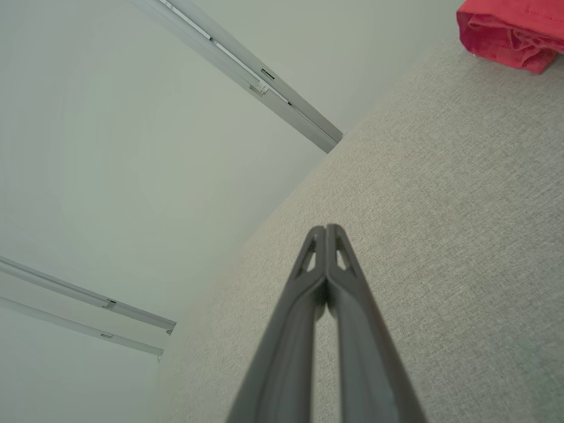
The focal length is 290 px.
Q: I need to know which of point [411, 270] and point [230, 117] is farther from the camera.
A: point [230, 117]
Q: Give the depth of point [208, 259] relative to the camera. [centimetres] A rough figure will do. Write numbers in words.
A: one hundred six centimetres
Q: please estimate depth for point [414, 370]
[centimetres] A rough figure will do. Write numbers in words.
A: seventeen centimetres
